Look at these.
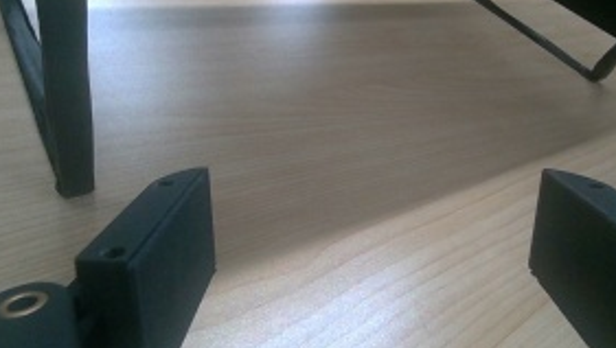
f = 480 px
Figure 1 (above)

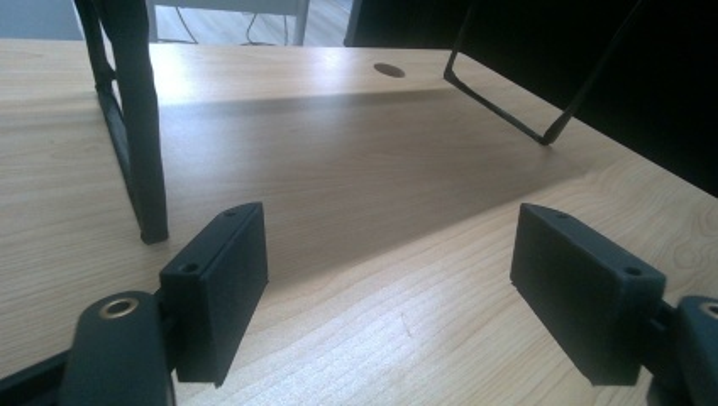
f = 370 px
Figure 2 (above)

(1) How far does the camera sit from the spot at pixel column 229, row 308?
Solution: The depth is 7.4 centimeters.
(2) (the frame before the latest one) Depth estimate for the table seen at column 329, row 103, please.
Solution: 30.3 centimeters.
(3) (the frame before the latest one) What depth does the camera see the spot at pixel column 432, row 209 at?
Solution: About 25.1 centimeters.
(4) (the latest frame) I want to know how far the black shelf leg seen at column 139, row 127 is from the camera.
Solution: Looks like 16.5 centimeters.
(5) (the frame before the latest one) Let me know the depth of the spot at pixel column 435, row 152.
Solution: About 29.1 centimeters from the camera.
